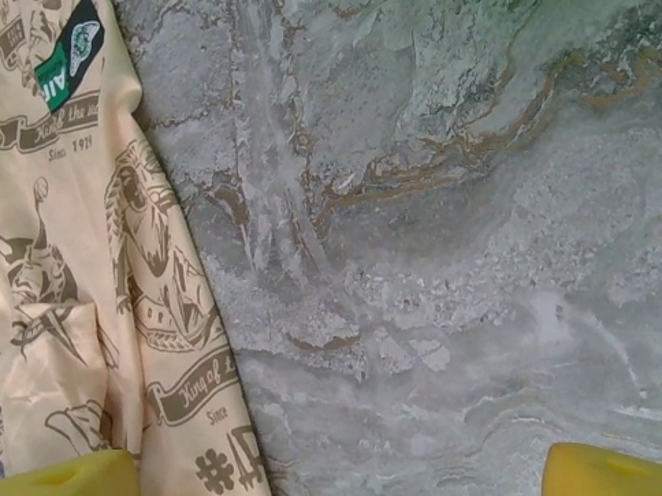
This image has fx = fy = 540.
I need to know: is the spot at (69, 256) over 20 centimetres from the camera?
yes
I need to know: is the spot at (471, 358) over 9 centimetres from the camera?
yes
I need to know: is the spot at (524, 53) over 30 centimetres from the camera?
no
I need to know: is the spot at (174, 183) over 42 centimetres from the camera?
no
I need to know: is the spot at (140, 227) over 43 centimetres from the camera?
no
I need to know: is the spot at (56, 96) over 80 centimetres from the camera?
no
